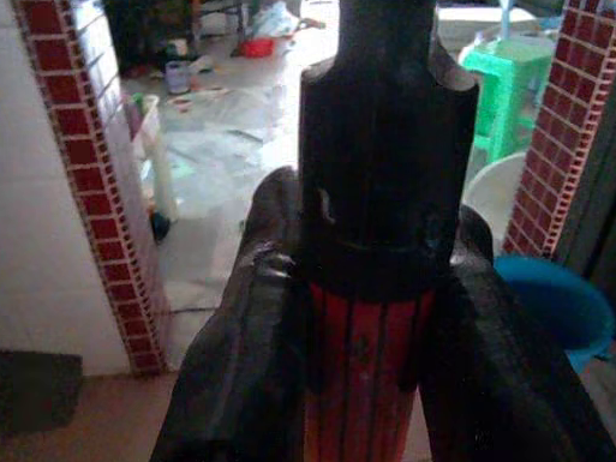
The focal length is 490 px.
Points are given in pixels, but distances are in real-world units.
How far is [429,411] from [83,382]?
3.704 ft

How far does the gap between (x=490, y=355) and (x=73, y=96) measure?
79.1 cm

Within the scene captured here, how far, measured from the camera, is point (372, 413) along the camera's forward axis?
84mm

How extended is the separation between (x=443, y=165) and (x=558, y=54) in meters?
1.099

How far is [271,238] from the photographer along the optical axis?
78 millimetres

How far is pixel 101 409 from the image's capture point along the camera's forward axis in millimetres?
999

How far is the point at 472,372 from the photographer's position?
64 millimetres

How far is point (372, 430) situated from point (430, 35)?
6.6 centimetres

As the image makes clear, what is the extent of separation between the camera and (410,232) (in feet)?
0.209

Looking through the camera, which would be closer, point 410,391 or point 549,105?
point 410,391

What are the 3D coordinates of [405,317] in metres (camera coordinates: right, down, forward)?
(0.014, 0.013, 0.071)

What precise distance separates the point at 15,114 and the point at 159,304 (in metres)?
0.480

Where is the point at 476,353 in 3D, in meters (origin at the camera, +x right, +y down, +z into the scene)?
(0.022, 0.016, 0.065)

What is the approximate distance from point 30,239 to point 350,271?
3.085 feet

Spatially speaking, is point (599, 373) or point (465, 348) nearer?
point (465, 348)

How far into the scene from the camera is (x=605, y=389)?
3.313 ft

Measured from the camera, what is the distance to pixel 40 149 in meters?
0.777

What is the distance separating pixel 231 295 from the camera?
0.231 feet

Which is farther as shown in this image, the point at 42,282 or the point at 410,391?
the point at 42,282

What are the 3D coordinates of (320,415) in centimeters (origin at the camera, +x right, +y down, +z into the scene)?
(0.2, 3.3, 8.8)

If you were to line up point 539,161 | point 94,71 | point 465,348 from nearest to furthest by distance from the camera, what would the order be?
point 465,348, point 94,71, point 539,161

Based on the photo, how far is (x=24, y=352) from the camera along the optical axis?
3.308 ft

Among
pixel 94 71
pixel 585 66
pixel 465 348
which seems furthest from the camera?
pixel 585 66
